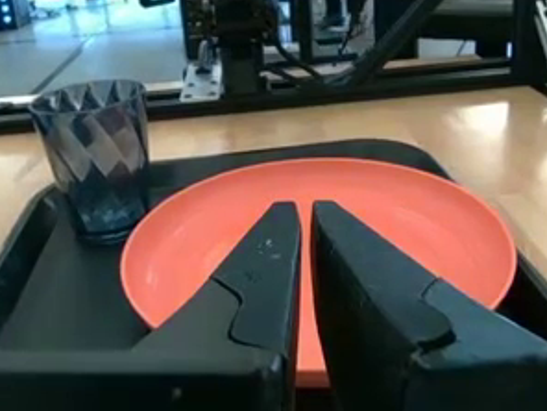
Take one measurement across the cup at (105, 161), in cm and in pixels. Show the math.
Real size: about 7.6 cm
Endpoints: (51, 166), (146, 159)
Apparent size = sqrt((146 - 51)^2 + (166 - 159)^2) = 95 px
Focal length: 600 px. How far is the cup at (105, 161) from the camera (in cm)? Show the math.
Depth = focal length * real size / apparent size = 600 * 7.6 / 95 = 48.0 cm
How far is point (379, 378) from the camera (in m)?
0.069
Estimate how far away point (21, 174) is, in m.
0.633
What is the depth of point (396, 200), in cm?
46.0
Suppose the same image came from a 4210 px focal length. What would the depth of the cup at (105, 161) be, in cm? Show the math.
Depth = focal length * real size / apparent size = 4210 * 7.6 / 95 = 336.8 cm
